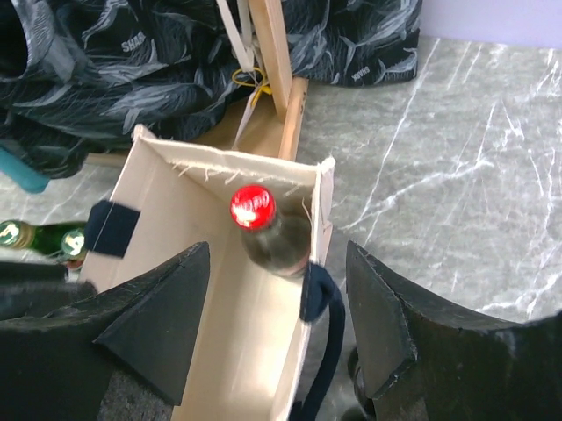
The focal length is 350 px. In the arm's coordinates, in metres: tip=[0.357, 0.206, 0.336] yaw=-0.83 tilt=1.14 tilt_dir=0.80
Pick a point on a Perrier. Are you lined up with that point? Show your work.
Perrier: at (44, 240)
Going straight down, the gripper lands at: (313, 284)
Error right in the picture ≈ -0.265 m
Error up in the picture ≈ 0.035 m
Picture right, in the arm's axes = (cos(yaw), sin(yaw)) = (cos(-0.83), sin(-0.83)) = (0.675, -0.738)
Picture up, in the arm's axes = (-sin(yaw), cos(yaw)) = (0.738, 0.675)
Move = error right · picture right + error up · picture up = -0.265 · (0.675, -0.738) + 0.035 · (0.738, 0.675) = (-0.153, 0.219) m
Target = tip + move = (0.357, 0.206) + (-0.153, 0.219) = (0.204, 0.425) m
Distance to move = √((-0.153)² + 0.219²) = 0.267 m
Lined up (within 0.02 m)? 0.267 ≥ 0.02, so no
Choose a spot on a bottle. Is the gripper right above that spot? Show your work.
Bottle: at (276, 236)
Going straight down, the gripper lands at: (313, 284)
Error right in the picture ≈ -0.013 m
Error up in the picture ≈ 0.021 m
Picture right, in the arm's axes = (cos(yaw), sin(yaw)) = (cos(-0.83), sin(-0.83)) = (0.675, -0.738)
Picture up, in the arm's axes = (-sin(yaw), cos(yaw)) = (0.738, 0.675)
Move = error right · picture right + error up · picture up = -0.013 · (0.675, -0.738) + 0.021 · (0.738, 0.675) = (0.007, 0.024) m
Target = tip + move = (0.357, 0.206) + (0.007, 0.024) = (0.364, 0.230) m
Distance to move = √(0.007² + 0.024²) = 0.025 m
Lined up (within 0.02 m)? 0.025 ≥ 0.02, so no
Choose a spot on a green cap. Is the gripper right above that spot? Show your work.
Green cap: at (73, 240)
Going straight down, the gripper lands at: (313, 284)
Error right in the picture ≈ -0.207 m
Error up in the picture ≈ 0.029 m
Picture right, in the arm's axes = (cos(yaw), sin(yaw)) = (cos(-0.83), sin(-0.83)) = (0.675, -0.738)
Picture up, in the arm's axes = (-sin(yaw), cos(yaw)) = (0.738, 0.675)
Move = error right · picture right + error up · picture up = -0.207 · (0.675, -0.738) + 0.029 · (0.738, 0.675) = (-0.118, 0.172) m
Target = tip + move = (0.357, 0.206) + (-0.118, 0.172) = (0.239, 0.378) m
Distance to move = √((-0.118)² + 0.172²) = 0.209 m
Lined up (within 0.02 m)? 0.209 ≥ 0.02, so no
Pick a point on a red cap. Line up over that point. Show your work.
Red cap: at (252, 203)
Going straight down, the gripper lands at: (313, 284)
Error right in the picture ≈ -0.021 m
Error up in the picture ≈ 0.032 m
Picture right, in the arm's axes = (cos(yaw), sin(yaw)) = (cos(-0.83), sin(-0.83)) = (0.675, -0.738)
Picture up, in the arm's axes = (-sin(yaw), cos(yaw)) = (0.738, 0.675)
Move = error right · picture right + error up · picture up = -0.021 · (0.675, -0.738) + 0.032 · (0.738, 0.675) = (0.009, 0.037) m
Target = tip + move = (0.357, 0.206) + (0.009, 0.037) = (0.366, 0.243) m
Distance to move = √(0.009² + 0.037²) = 0.038 m
Lined up before the move (within 0.02 m)? 0.038 ≥ 0.02, so no
